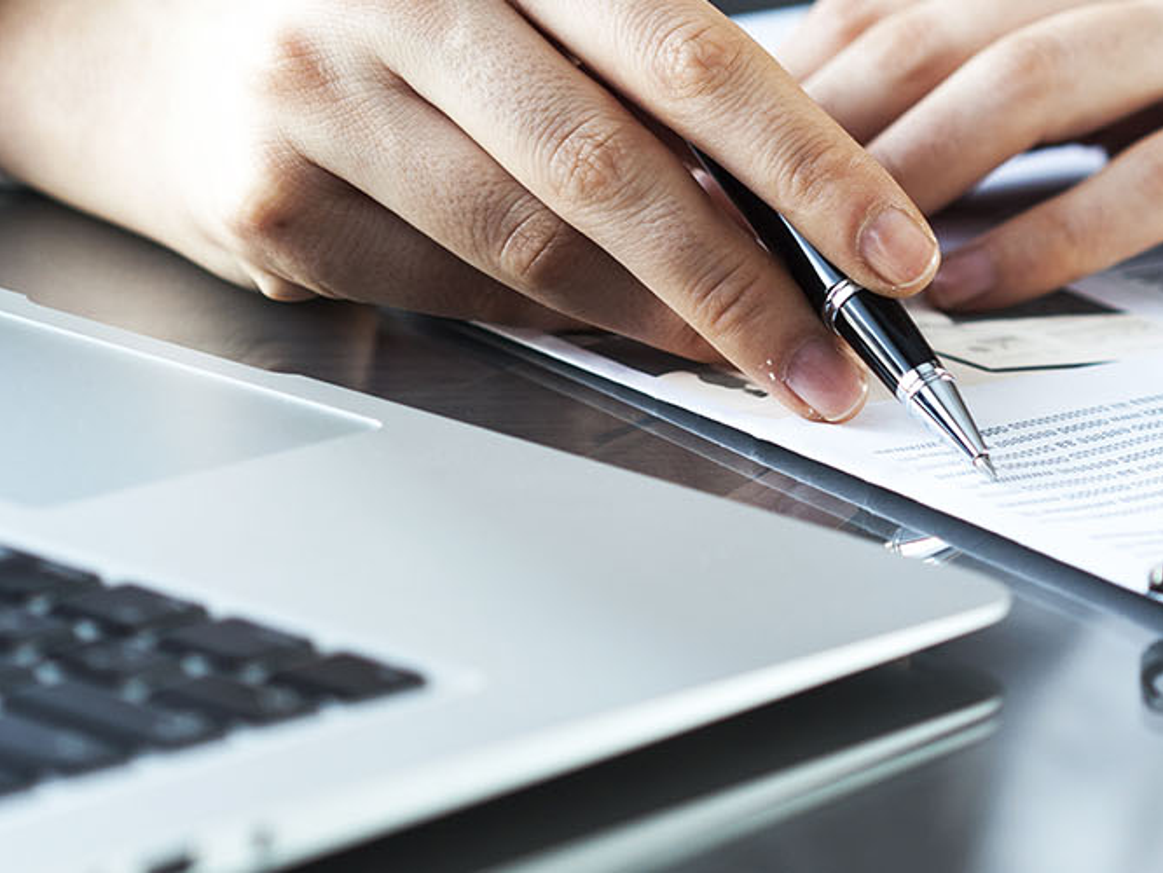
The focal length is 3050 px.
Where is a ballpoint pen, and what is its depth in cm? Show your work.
Location: (861, 322)
Edge pixels: (690, 151), (997, 472)
Span in pixels = √((997 - 690)² + (472 - 151)²) = 444 px
Real span ≈ 6.6 cm
Depth = focal length × real span / span in pixels = 3050 × 6.6 / 444 = 45.3 cm
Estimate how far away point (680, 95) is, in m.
0.48
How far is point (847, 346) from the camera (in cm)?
47.0
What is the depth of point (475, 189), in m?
0.49
